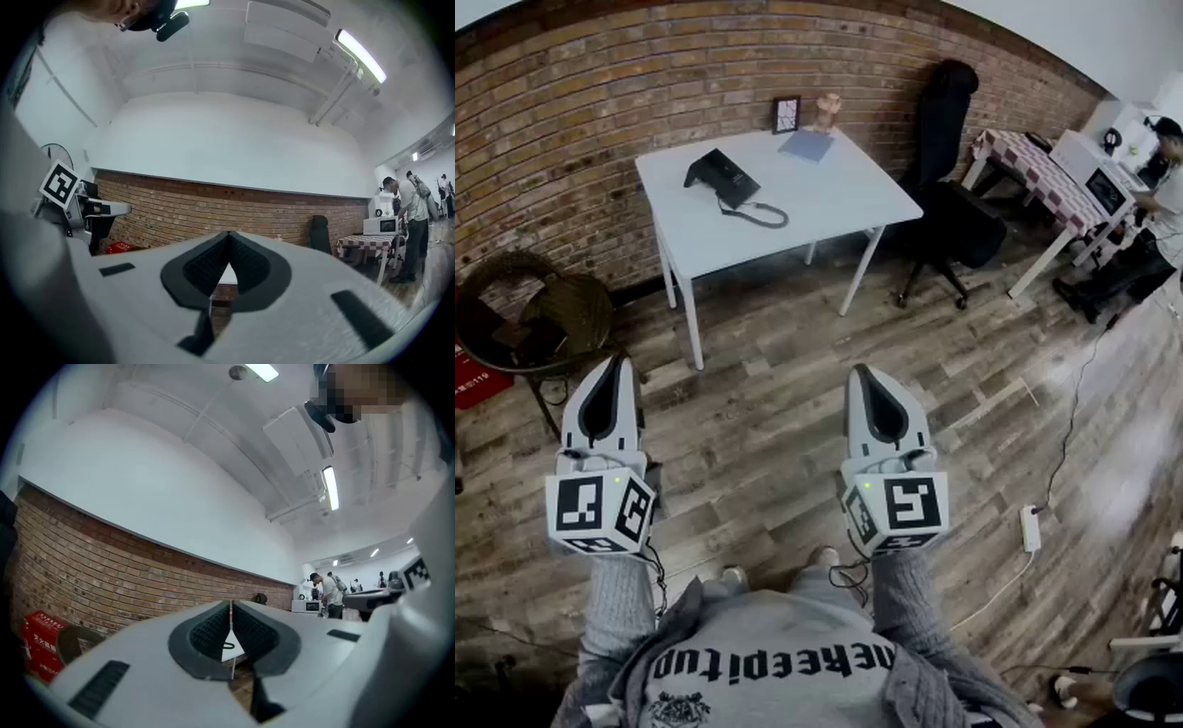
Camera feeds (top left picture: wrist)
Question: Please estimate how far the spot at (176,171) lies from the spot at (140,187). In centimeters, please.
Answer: About 60.0cm apart.

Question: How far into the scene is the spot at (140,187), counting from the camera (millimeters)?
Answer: Estimated at 1167mm.

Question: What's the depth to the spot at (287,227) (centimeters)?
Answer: Close to 112.3cm.

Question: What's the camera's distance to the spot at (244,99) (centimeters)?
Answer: Close to 164.3cm.

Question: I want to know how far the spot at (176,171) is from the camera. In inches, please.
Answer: Estimated at 44.1in.

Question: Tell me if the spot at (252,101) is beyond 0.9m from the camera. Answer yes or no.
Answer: yes

